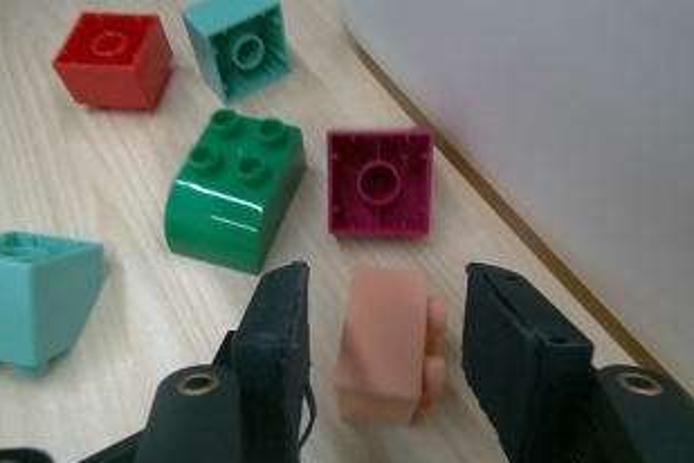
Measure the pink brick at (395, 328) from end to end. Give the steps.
Actual size: about 3.8 cm
Endpoints: (386, 423), (402, 271)
Size in pixels = sqrt((402 - 386)^2 + (423 - 271)^2) = 153 px
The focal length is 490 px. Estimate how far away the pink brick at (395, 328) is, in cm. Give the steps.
Distance = focal length * actual size / size in pixels = 490 * 3.8 / 153 = 12.2 cm
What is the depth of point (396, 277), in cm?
12.0
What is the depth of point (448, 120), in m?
0.160
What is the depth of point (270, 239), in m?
0.159
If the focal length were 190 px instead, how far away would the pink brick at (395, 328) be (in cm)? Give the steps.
Distance = focal length * actual size / size in pixels = 190 * 3.8 / 153 = 4.7 cm
